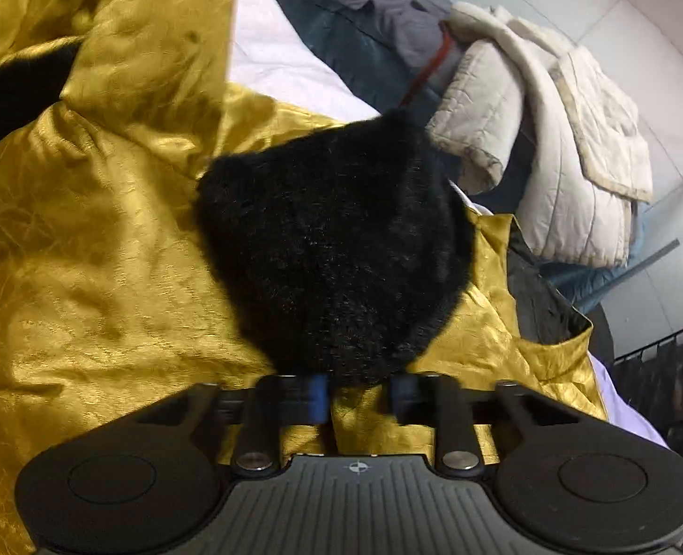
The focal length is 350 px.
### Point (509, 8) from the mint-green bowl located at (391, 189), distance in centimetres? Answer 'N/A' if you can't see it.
N/A

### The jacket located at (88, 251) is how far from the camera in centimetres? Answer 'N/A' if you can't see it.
10.6

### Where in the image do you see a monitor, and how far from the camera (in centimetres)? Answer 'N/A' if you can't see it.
N/A

